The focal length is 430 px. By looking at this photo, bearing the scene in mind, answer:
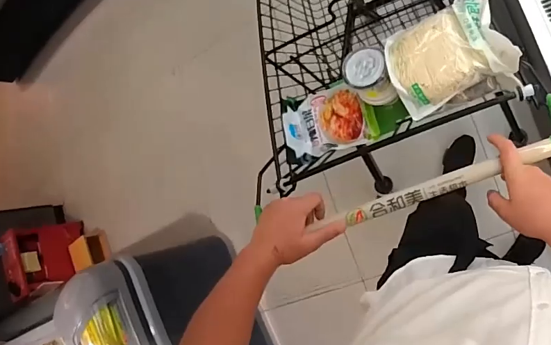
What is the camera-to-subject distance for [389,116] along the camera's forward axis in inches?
33.49

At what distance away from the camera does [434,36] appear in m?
0.683

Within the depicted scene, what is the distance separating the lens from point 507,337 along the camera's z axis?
0.972 feet

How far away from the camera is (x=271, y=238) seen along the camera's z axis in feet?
2.214

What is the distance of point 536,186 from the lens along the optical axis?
48.5cm

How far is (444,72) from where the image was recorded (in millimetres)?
669
